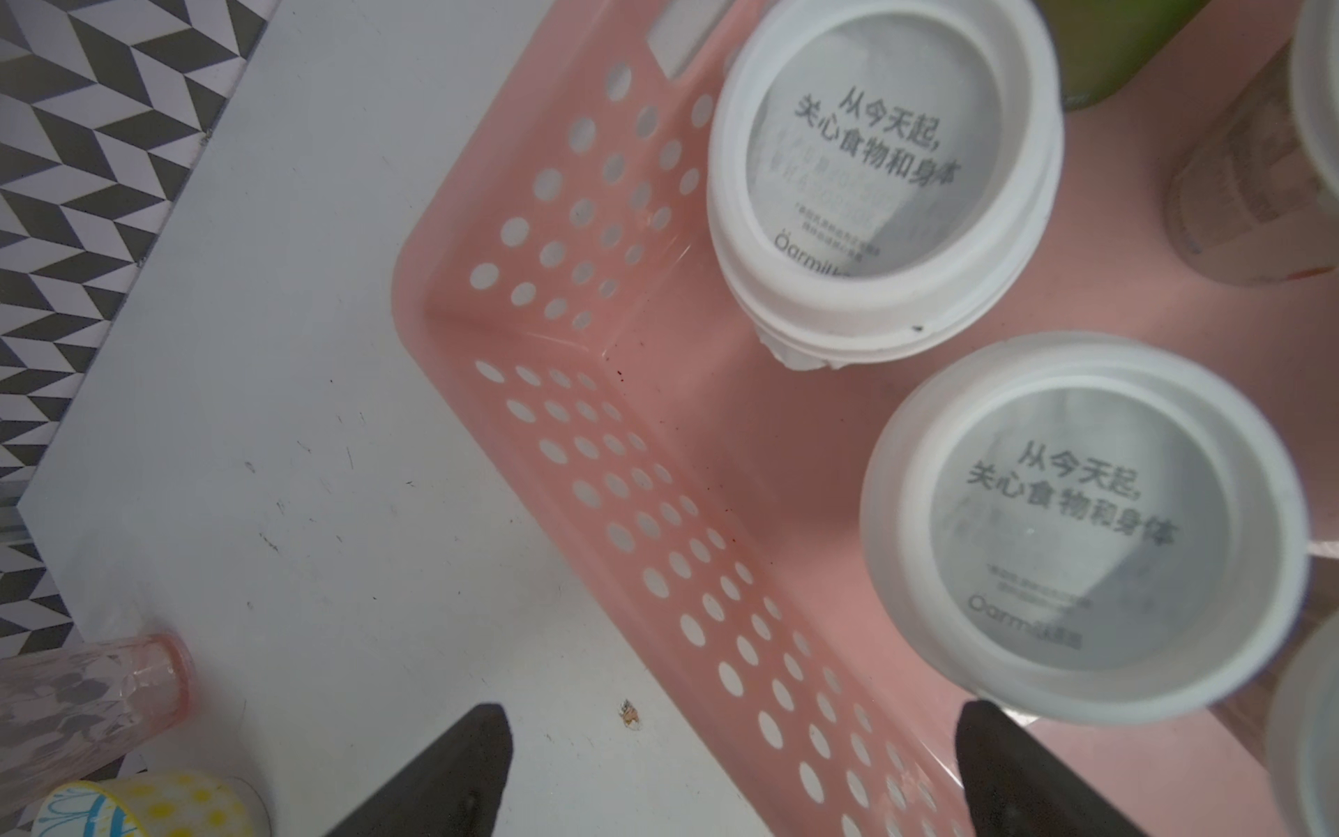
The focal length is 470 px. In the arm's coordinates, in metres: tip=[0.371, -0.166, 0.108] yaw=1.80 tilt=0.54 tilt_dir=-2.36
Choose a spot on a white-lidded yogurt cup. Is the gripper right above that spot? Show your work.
White-lidded yogurt cup: pixel (1085, 507)
Where the gripper would land: (734, 650)
Gap right in the image ≈ 0.072 m
Gap up in the image ≈ 0.039 m
Image right, in the arm's axes = (cos(yaw), sin(yaw)) = (cos(1.80), sin(1.80)) = (-0.227, 0.974)
Image up, in the arm's axes = (-sin(yaw), cos(yaw)) = (-0.974, -0.227)
Move = gap right * image right + gap up * image up = 0.072 * (-0.227, 0.974) + 0.039 * (-0.974, -0.227) = (-0.054, 0.061) m
Target = tip + move = (0.371, -0.166) + (-0.054, 0.061) = (0.317, -0.105) m
Distance to move = sqrt((-0.054)^2 + 0.061^2) = 0.081 m
Lined up (within 0.02 m)? 0.081 >= 0.02, so no
